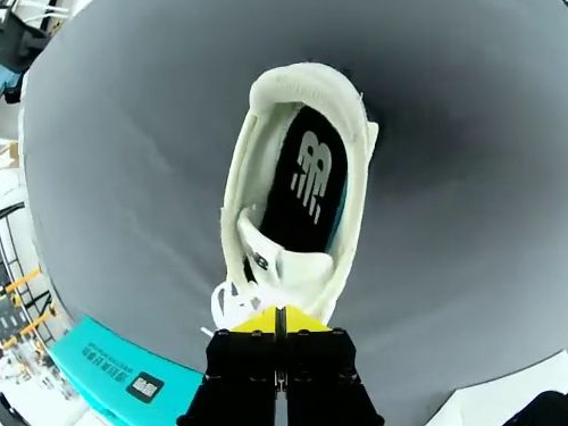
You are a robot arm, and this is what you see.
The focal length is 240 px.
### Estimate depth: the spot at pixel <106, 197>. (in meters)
0.268m.

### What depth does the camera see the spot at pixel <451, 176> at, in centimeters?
17.5cm.

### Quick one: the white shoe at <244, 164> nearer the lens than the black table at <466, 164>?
Yes.

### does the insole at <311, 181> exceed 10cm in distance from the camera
Yes.

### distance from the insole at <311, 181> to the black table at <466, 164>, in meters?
0.150m.

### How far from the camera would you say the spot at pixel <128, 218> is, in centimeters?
26.6cm.

